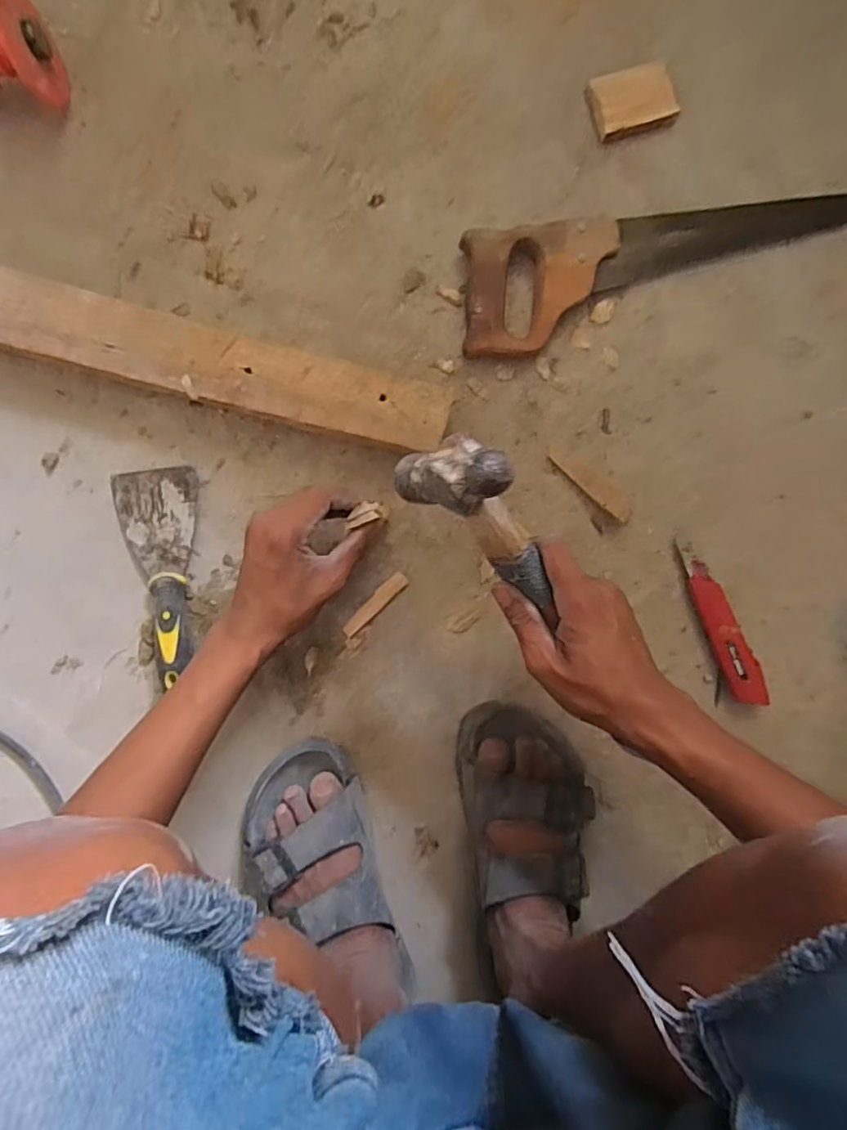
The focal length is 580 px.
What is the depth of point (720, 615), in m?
0.535
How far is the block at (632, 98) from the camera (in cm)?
52.1
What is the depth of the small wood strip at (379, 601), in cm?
52.2
